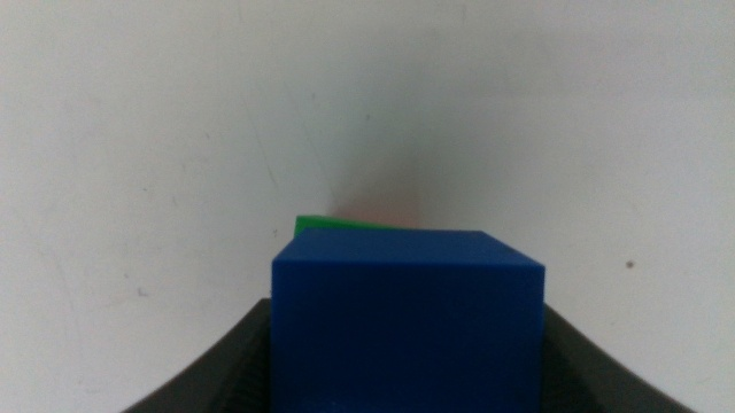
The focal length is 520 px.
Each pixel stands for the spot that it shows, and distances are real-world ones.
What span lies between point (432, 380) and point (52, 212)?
0.23 metres

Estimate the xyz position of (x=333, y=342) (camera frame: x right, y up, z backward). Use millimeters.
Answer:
(-5, -27, -104)

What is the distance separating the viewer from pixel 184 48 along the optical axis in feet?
0.87

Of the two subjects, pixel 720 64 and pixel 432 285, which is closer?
pixel 432 285

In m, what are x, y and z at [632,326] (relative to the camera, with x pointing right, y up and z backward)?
(0.136, -0.058, -0.260)

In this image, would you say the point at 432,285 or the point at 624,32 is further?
the point at 624,32

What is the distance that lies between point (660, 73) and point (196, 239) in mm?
252

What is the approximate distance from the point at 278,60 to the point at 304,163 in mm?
56

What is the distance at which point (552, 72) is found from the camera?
270 millimetres

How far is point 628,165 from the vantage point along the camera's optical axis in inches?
10.48

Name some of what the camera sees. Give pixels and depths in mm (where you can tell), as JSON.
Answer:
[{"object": "blue cube", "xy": [407, 316], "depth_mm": 105}, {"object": "green cube", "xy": [333, 224]}]

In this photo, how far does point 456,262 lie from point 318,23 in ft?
0.65

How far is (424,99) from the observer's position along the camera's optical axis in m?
0.27

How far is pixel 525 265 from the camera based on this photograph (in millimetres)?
114

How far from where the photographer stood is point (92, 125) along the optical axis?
26.1 cm

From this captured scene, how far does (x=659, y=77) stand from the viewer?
10.65 inches

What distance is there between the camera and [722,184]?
10.50 inches

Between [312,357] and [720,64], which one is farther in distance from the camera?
[720,64]
